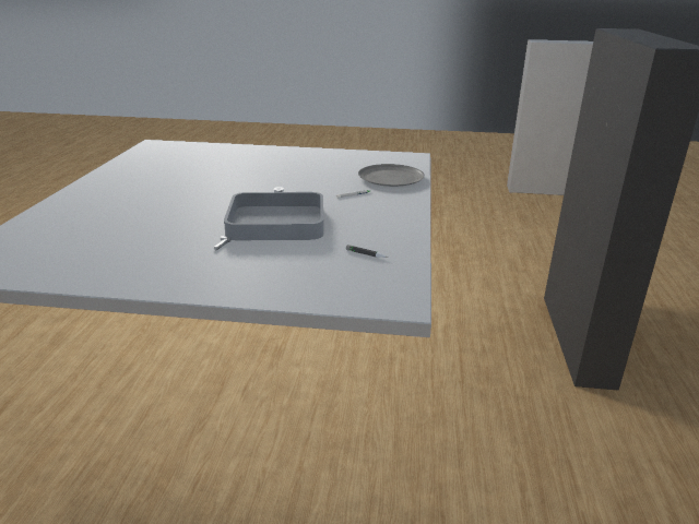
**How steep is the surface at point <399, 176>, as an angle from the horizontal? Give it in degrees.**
Approximately 1 degree

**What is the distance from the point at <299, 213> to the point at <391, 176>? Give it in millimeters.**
Approximately 369mm

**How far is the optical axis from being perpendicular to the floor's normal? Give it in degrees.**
Approximately 27 degrees

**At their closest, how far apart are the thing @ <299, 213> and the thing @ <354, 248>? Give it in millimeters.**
Approximately 81mm

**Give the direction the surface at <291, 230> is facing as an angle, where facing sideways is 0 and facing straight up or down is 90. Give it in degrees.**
Approximately 0 degrees

